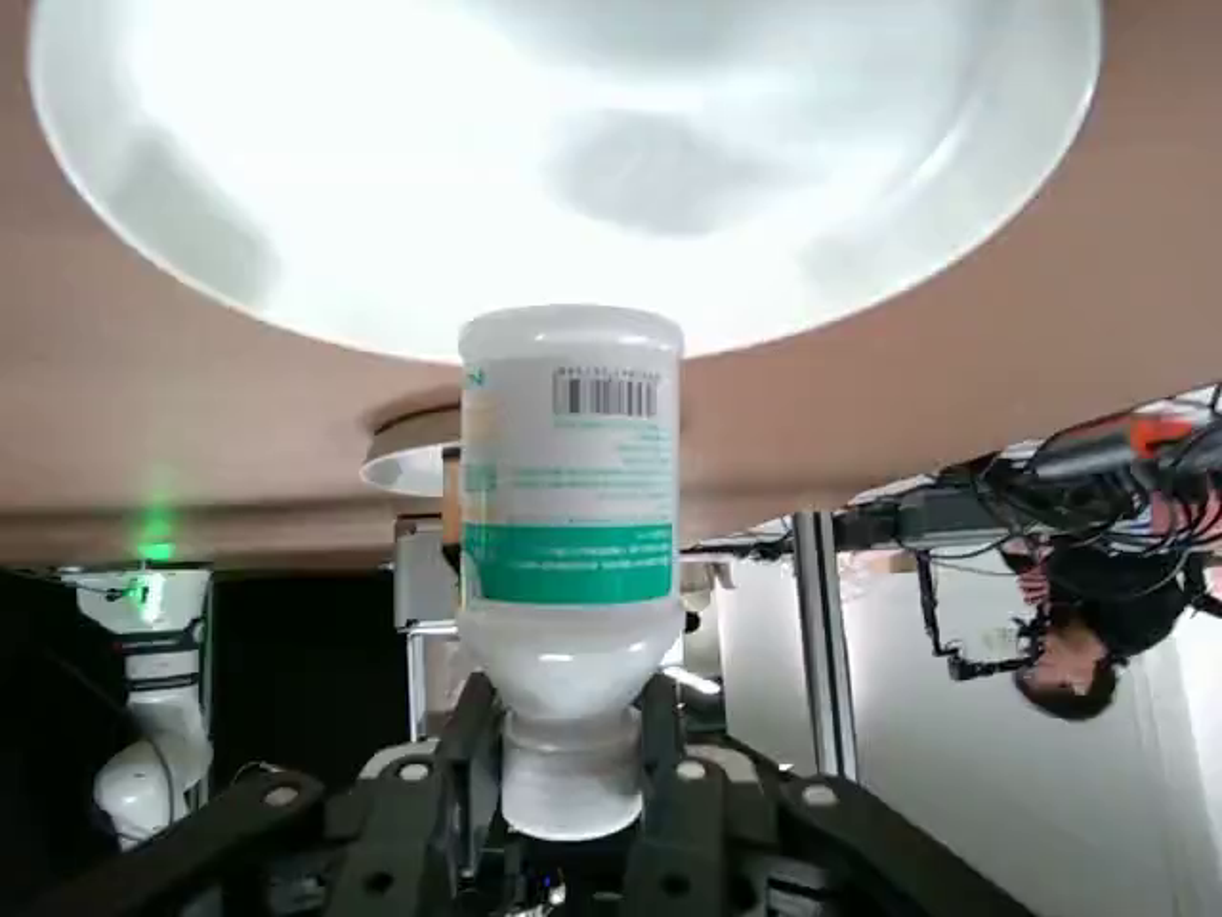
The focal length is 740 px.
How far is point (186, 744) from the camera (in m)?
1.259
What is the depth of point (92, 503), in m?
0.578
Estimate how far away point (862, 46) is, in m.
0.128
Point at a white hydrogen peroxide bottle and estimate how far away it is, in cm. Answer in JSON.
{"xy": [569, 616], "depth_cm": 12.9}
